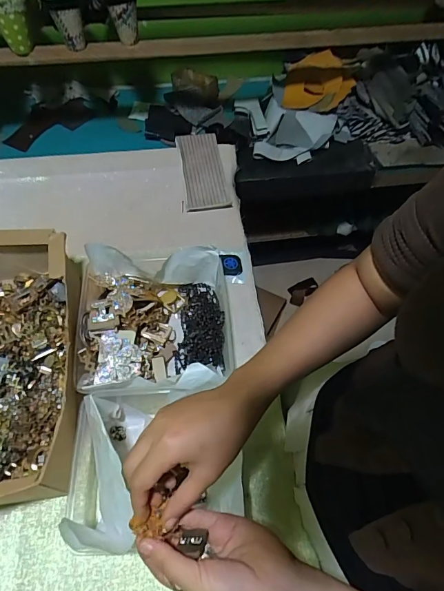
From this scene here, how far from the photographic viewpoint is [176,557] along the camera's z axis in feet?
0.96

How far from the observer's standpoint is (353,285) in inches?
15.18

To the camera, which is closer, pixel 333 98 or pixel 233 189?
pixel 233 189

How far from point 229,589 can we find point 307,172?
0.82m

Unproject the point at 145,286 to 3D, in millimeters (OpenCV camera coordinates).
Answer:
(-115, -14, 581)

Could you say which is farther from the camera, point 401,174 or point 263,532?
point 401,174

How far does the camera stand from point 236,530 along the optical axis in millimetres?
314

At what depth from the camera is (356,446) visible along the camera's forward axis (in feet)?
1.06

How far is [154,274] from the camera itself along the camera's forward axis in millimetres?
562

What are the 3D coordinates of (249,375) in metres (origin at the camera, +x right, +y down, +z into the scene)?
(0.024, 0.070, 0.340)

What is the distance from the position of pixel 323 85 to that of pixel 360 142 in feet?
0.53

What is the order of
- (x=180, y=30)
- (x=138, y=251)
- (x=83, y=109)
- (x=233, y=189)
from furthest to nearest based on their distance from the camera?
(x=83, y=109) > (x=180, y=30) > (x=233, y=189) > (x=138, y=251)

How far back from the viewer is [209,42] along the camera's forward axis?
0.75 metres

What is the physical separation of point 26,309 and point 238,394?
37.1 centimetres

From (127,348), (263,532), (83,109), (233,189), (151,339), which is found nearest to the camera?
(263,532)

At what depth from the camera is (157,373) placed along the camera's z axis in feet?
1.67

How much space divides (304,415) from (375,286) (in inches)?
6.89

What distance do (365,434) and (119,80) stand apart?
108.7 cm

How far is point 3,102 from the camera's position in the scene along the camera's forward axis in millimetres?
1050

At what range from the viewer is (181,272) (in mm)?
568

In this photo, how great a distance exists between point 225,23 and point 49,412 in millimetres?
887

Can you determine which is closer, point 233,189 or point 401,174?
point 233,189

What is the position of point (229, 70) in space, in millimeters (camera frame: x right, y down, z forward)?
(21, -605, 1038)
